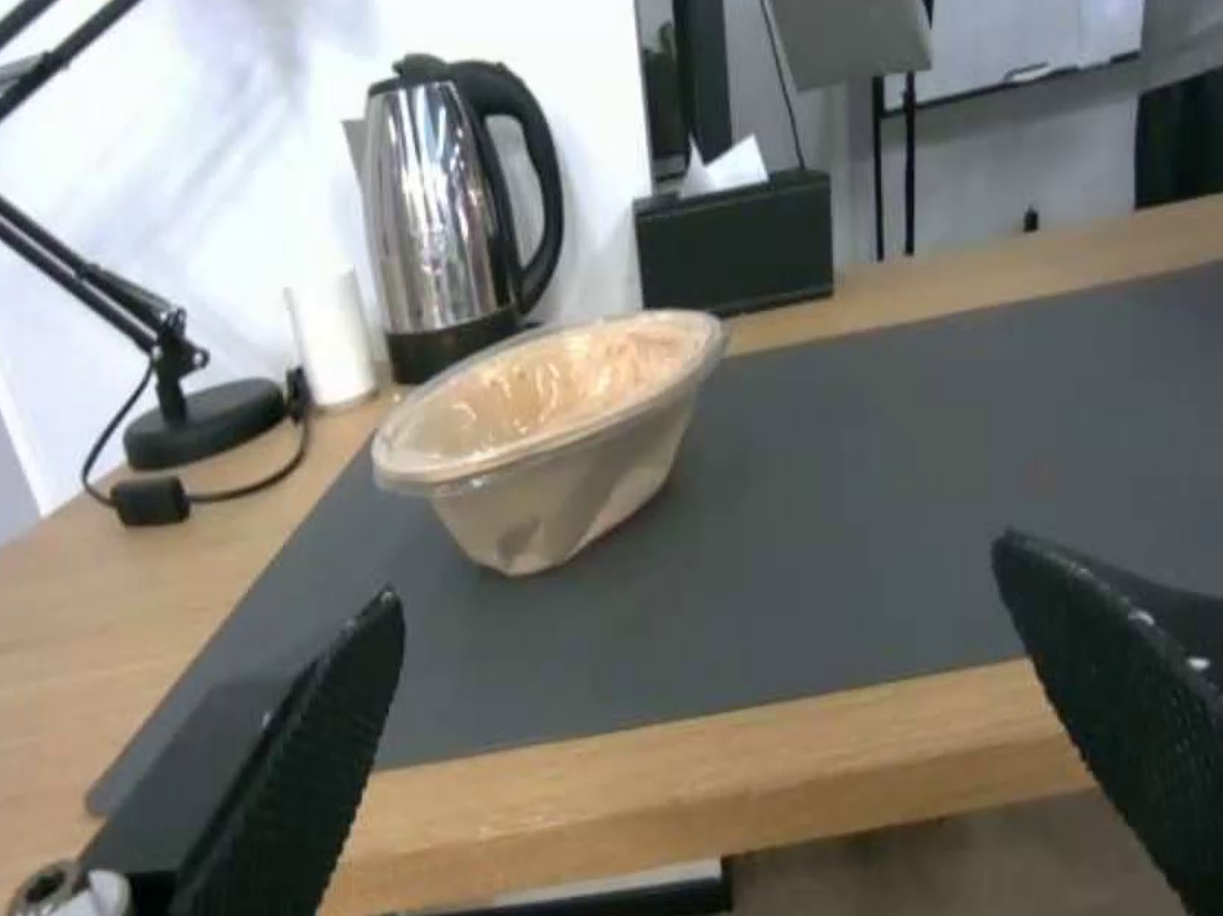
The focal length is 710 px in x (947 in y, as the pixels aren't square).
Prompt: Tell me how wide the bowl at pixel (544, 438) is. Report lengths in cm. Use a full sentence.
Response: From the image, the width of the bowl at pixel (544, 438) is estimated at 12.5 cm.

